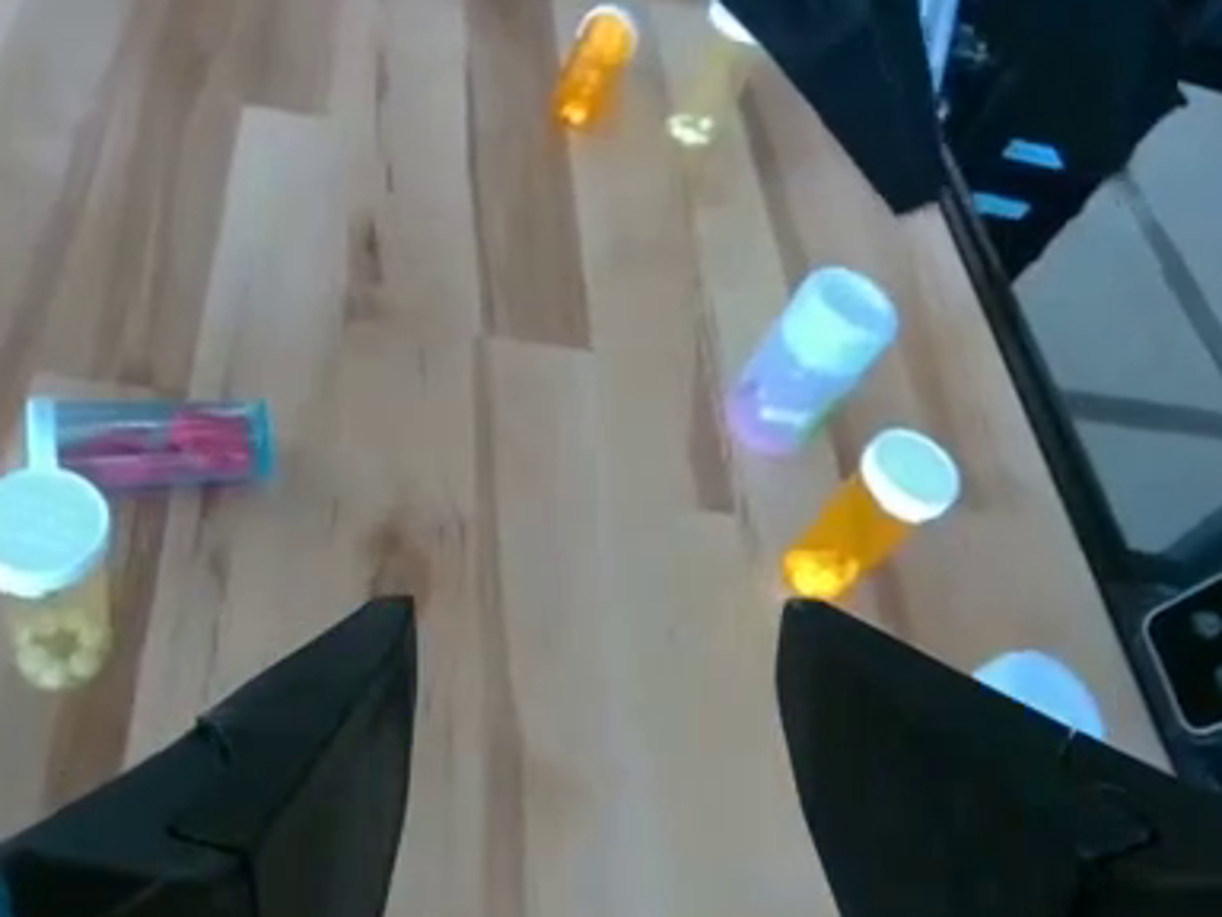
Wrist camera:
In the camera's view, which way would the white cap located at (39, 526) need to slide to line up with the pink-filled bottle located at (828, 335): right or left? Right
For a time-of-flight sensor at the lens, would the white cap located at (39, 526) or the pink-filled bottle located at (828, 335) return its echo earlier? Answer the white cap located at (39, 526) or the pink-filled bottle located at (828, 335). The white cap
Tallying items from right to left across the image, does the pink-filled bottle located at (828, 335) get tallied before the white cap located at (39, 526)? Yes
If an ultrasonic sensor beside the lens pinged both, which echo would return last: the pink-filled bottle located at (828, 335) or the white cap located at (39, 526)? The pink-filled bottle
Would a line sliding down from the top of the photo reach the pink-filled bottle located at (828, 335) before the white cap located at (39, 526)? Yes
